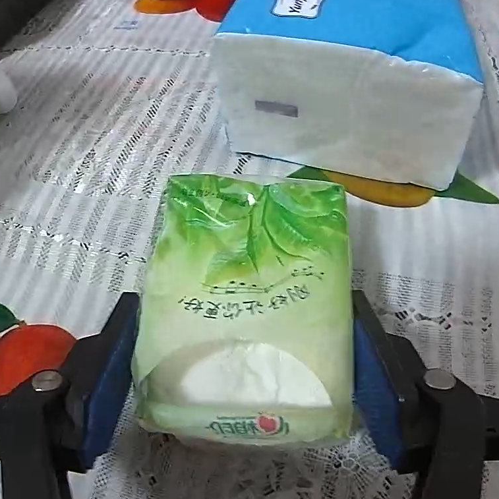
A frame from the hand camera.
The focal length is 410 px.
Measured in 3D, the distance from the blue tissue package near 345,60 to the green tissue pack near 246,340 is 8.1cm.
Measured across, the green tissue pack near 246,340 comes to 5.3cm.
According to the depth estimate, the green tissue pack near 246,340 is 9.1cm from the camera.
